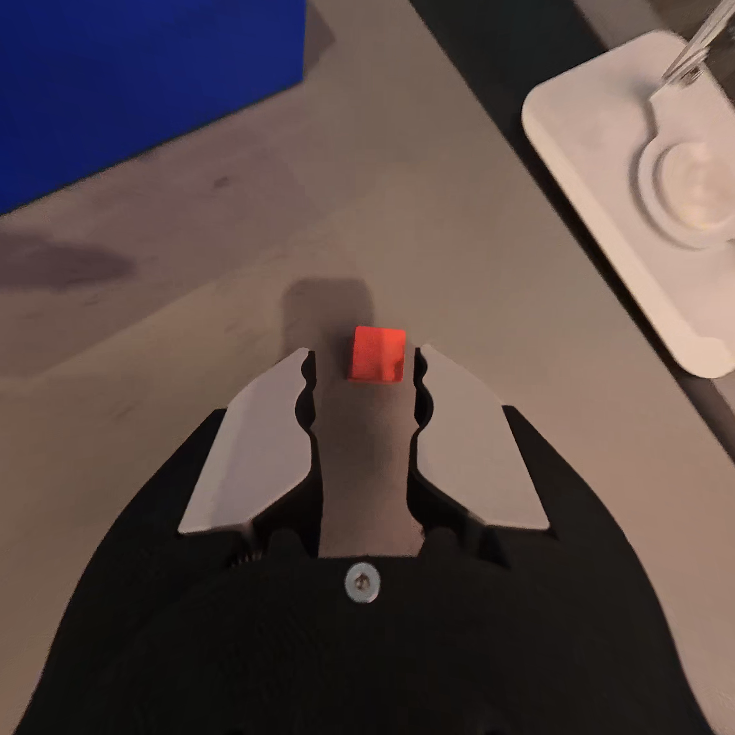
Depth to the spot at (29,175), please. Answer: 14.2 centimetres
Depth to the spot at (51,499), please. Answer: 14.0 centimetres
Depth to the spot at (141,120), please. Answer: 15.0 centimetres
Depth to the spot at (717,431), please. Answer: 19.9 centimetres
